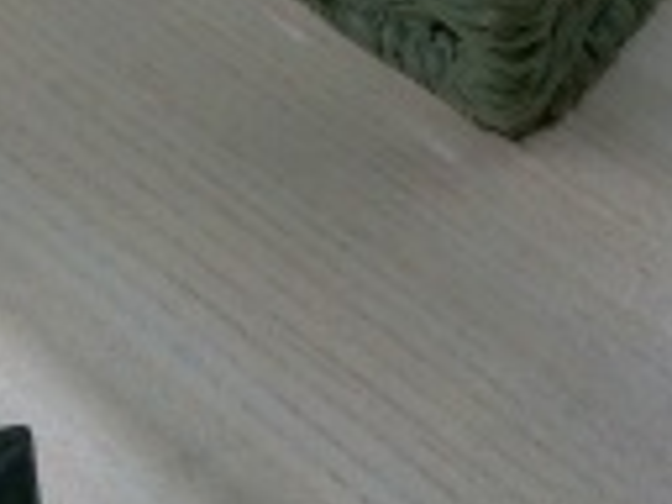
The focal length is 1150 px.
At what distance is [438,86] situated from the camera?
0.422ft

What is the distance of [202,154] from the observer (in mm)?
134

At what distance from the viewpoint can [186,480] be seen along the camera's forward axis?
11.9cm

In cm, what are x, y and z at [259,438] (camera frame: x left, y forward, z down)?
(0.8, 11.9, 1.9)

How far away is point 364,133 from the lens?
0.431 feet

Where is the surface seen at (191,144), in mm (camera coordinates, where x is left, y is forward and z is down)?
(16, 135, -12)

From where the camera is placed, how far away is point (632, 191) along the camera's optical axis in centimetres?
12.3

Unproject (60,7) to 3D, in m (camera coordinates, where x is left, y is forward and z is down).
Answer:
(0.032, 0.145, -0.028)

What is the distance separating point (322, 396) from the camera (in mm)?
120

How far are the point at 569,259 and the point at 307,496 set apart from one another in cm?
3.7

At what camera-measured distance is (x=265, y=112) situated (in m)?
0.135

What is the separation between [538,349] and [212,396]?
0.035 metres

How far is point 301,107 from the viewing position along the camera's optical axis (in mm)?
134

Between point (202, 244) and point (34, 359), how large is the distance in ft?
0.072

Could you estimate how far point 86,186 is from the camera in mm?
135

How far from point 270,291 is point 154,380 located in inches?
0.61

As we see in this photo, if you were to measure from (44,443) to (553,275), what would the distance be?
57 millimetres
